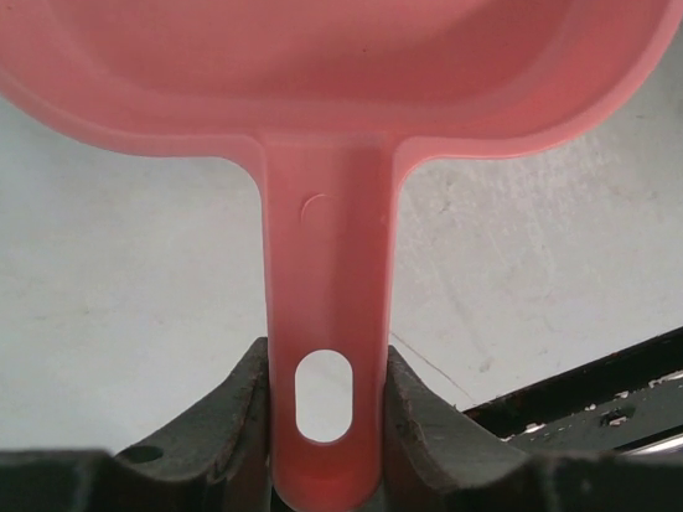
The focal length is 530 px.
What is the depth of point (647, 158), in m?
0.21
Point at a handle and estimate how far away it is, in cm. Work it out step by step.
Pixel: (327, 189)
Edge pixels: (268, 326), (387, 326)
Size in the image = 387 - 268 = 119 px
Physical size ~ 2.5 cm
Distance from the camera = focal length * physical size / size in the image = 530 * 2.5 / 119 = 11.1 cm
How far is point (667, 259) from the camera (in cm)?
23.3
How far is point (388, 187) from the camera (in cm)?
10.3
